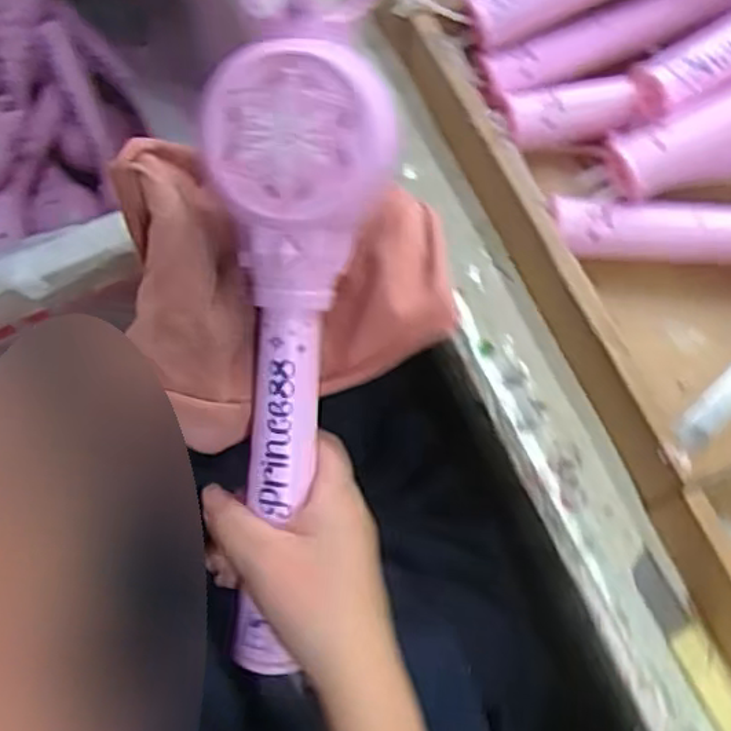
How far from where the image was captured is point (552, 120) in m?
0.515

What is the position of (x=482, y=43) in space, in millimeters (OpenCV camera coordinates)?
(76, -209, 519)

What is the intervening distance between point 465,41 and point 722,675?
0.404 m

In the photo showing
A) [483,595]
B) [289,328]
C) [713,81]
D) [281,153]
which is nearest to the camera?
[281,153]

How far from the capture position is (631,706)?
1.410 feet

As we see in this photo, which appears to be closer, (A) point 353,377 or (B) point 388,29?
(A) point 353,377

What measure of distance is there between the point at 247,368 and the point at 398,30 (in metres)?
0.278

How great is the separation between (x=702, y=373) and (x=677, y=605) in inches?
5.37

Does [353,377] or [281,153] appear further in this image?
[353,377]

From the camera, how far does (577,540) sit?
0.457 m

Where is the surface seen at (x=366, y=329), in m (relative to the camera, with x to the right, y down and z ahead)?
(0.001, -0.016, 0.369)

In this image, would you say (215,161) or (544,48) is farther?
(544,48)

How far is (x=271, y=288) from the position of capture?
0.352 metres

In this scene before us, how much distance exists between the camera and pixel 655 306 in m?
0.515

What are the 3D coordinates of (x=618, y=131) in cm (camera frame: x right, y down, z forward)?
(16.3, -15.1, 51.8)

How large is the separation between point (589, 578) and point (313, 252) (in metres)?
0.246

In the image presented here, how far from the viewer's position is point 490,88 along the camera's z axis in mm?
531

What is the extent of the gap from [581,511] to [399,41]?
0.321 m

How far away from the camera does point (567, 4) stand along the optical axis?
1.696ft

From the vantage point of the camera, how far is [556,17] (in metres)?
0.521

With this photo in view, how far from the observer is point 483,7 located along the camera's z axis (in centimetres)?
51.0

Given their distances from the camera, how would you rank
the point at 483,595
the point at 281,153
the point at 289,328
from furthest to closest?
the point at 483,595, the point at 289,328, the point at 281,153

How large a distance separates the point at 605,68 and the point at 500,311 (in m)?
0.182
